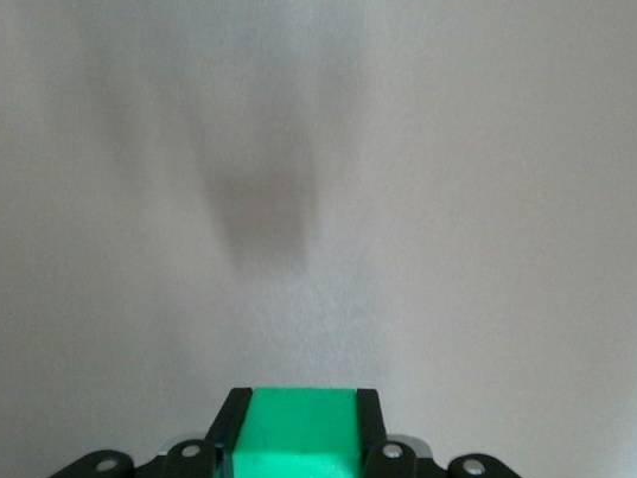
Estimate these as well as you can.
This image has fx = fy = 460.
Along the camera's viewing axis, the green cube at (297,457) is 11.6 cm out.
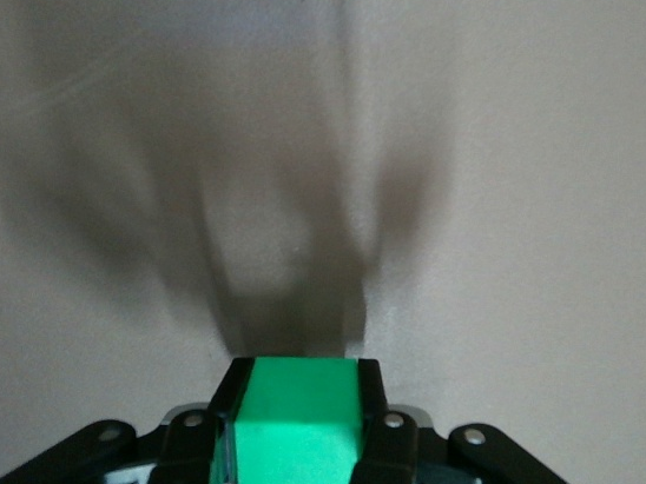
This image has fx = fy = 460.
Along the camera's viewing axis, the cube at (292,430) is 12.1 cm out.
